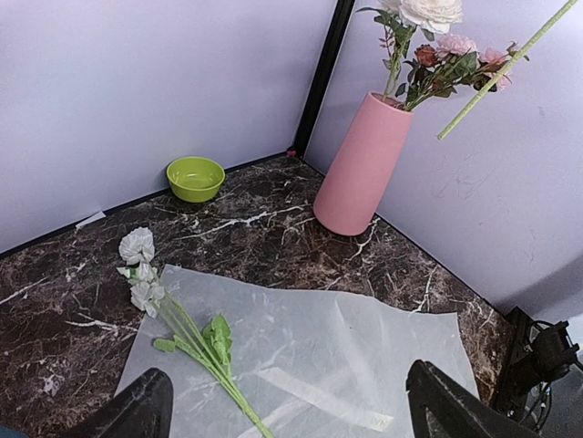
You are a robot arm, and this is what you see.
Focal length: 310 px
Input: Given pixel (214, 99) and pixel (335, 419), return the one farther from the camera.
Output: pixel (214, 99)
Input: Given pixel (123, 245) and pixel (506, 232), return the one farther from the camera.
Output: pixel (506, 232)
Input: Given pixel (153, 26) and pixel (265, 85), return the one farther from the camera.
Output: pixel (265, 85)
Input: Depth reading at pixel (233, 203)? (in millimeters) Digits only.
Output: 618
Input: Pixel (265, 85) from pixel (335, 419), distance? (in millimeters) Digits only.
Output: 641
